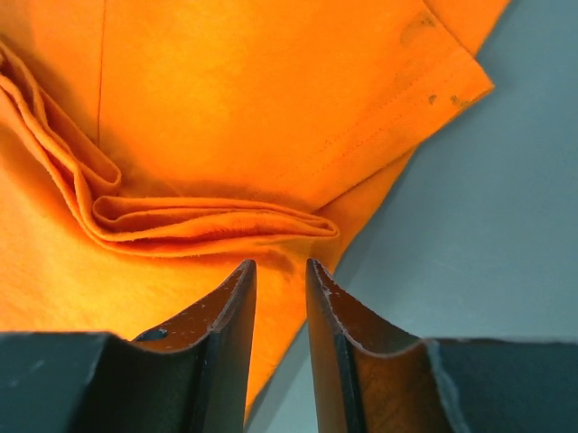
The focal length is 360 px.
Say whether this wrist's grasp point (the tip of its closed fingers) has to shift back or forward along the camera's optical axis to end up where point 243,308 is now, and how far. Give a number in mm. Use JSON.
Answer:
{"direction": "back", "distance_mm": 47}

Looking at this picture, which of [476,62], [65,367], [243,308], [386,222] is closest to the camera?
[65,367]

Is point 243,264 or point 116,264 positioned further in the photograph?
point 116,264

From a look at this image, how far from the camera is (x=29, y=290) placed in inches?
8.34

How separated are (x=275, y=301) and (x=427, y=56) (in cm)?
12.1

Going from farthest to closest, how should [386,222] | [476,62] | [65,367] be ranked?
[386,222] > [476,62] > [65,367]

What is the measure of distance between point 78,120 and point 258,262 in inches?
4.63

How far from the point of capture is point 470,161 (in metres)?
0.142

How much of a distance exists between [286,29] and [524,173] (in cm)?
11.0

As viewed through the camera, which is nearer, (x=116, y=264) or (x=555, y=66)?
(x=555, y=66)

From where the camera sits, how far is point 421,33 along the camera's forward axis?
5.00 inches

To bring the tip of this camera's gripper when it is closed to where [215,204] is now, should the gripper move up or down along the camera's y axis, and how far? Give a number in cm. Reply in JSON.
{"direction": "up", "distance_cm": 2.7}

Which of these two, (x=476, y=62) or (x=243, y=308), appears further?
(x=476, y=62)

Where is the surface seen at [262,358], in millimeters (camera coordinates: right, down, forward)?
(-13, 70, 177)

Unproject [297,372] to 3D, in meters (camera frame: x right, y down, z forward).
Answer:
(0.005, 0.084, 0.195)

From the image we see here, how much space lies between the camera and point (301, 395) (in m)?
0.199

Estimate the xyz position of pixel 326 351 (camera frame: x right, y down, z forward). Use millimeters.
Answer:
(8, 29, 78)

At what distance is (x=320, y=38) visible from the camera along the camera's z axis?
139mm

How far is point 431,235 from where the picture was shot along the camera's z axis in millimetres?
154

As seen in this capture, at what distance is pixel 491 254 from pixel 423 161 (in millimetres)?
50

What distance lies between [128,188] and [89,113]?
42mm

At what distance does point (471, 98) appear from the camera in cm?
12.6

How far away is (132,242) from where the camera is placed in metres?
0.163

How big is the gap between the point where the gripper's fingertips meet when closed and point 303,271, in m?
0.017

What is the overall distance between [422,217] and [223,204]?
88 mm

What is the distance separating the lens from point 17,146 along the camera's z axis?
0.175 metres

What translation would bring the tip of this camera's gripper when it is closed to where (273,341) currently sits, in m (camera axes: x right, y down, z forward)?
(-0.004, 0.040, 0.025)
